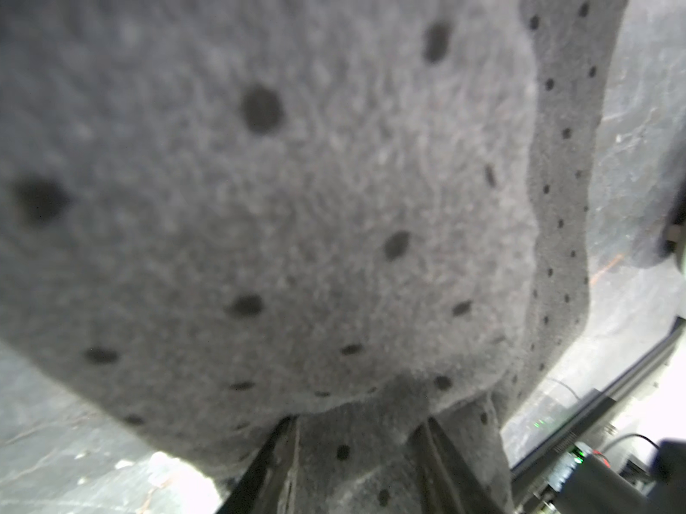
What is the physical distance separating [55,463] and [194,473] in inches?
1.48

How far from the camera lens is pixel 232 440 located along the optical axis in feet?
0.29

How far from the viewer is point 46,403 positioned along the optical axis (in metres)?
0.07

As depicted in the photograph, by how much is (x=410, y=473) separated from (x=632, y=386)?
40.3 cm

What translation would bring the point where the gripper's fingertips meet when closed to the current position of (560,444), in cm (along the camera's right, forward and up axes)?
(20.6, 17.2, -11.9)

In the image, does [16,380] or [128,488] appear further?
[128,488]

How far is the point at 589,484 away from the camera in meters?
0.27

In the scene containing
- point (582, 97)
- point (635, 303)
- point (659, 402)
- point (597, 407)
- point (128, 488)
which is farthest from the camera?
point (659, 402)

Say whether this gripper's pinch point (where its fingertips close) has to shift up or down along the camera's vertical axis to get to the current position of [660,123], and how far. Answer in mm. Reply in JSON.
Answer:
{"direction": "up", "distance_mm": 129}

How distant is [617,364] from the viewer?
294 millimetres

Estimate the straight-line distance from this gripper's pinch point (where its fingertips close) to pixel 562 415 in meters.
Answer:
0.28

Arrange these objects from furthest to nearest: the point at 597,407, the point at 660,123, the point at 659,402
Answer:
the point at 659,402 > the point at 597,407 > the point at 660,123

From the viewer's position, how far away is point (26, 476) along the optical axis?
0.08m

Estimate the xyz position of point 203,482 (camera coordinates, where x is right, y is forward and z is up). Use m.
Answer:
(-0.049, 0.103, -0.074)

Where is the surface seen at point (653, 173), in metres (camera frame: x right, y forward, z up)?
(0.213, 0.187, 0.054)

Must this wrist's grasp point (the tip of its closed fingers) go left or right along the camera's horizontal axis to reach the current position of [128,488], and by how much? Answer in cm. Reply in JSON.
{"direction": "left", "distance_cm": 6.9}

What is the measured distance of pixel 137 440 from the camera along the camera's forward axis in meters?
0.09

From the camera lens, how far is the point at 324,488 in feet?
0.29

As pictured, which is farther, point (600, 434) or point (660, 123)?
point (600, 434)

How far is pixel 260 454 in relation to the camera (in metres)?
0.07

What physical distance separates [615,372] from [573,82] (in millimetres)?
333

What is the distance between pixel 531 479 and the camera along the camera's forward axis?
0.25 meters

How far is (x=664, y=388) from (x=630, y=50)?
20.60 inches

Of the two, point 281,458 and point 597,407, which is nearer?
point 281,458

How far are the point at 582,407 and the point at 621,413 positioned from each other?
10.3cm

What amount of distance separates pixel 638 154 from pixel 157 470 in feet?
0.92

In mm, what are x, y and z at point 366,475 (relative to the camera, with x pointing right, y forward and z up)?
(7, 88, -63)
